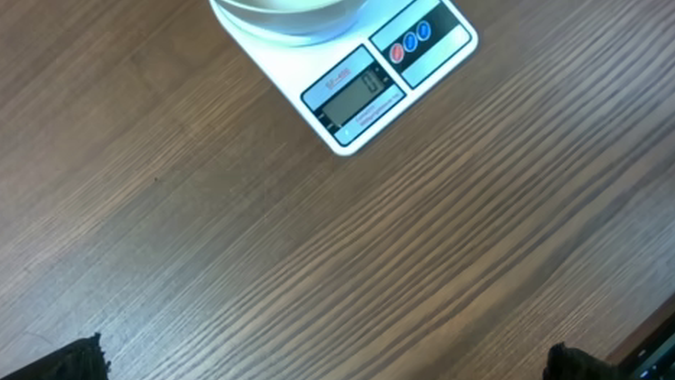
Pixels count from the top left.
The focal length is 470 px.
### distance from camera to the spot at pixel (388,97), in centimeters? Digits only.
37.6

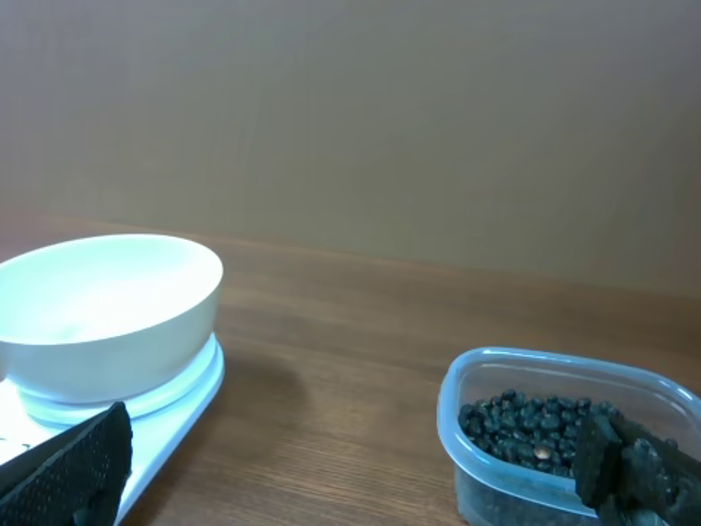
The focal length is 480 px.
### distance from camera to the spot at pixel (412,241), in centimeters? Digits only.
62.6

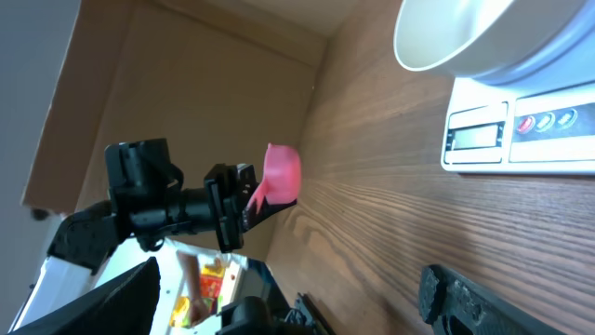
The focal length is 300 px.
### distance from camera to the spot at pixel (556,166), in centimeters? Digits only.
21.4

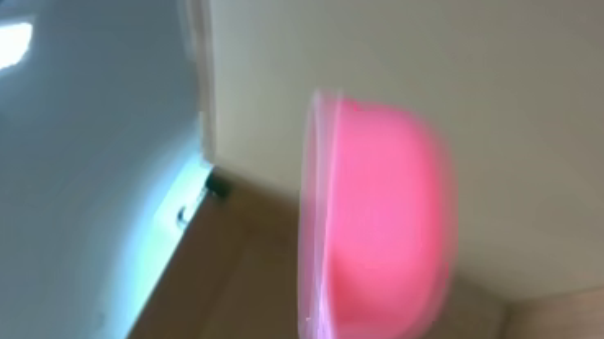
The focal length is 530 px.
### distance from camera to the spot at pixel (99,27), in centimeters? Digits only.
290.7

